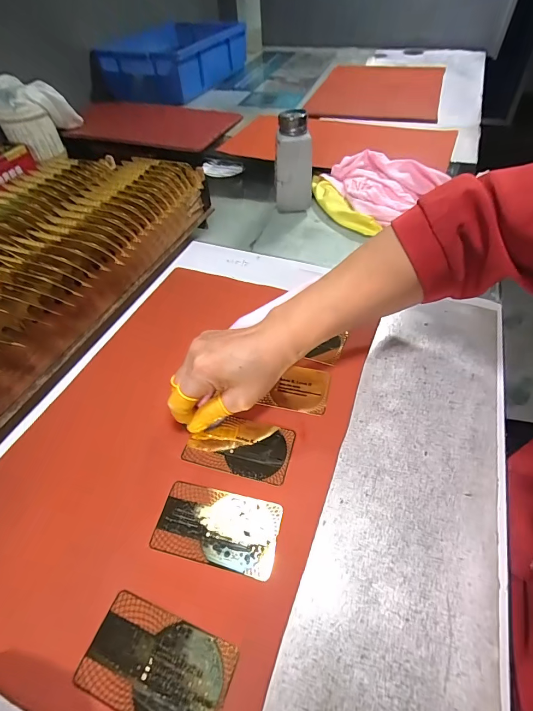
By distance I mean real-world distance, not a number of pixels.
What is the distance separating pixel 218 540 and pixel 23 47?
126.2 cm

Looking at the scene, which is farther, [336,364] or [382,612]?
[336,364]

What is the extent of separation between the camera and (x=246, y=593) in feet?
0.74

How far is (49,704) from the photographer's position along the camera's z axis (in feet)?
0.66

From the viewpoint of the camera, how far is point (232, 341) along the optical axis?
28.0 centimetres

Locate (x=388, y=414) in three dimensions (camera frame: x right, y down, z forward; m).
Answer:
(0.109, 0.052, 0.316)

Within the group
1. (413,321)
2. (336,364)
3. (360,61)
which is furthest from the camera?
(360,61)

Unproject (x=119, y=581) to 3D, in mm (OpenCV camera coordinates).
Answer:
(-97, 150, 235)

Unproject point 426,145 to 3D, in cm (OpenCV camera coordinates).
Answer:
(32.1, -42.0, 70.9)

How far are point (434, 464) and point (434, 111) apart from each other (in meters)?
1.13

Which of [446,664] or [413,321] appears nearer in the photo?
[446,664]

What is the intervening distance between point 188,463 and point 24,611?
134 millimetres

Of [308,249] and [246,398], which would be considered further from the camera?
[308,249]

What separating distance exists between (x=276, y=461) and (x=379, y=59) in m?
1.31

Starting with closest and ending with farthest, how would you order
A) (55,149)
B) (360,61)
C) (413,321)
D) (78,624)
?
(78,624) → (413,321) → (55,149) → (360,61)

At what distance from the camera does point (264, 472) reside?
0.28 m

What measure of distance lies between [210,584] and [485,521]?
19.8cm

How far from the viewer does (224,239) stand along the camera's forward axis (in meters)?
0.55

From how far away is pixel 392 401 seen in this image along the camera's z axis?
1.063 feet

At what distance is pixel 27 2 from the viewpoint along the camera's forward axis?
81.0 centimetres

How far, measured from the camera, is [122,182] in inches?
16.69

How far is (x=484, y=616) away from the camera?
22.0 centimetres

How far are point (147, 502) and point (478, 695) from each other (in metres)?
0.23
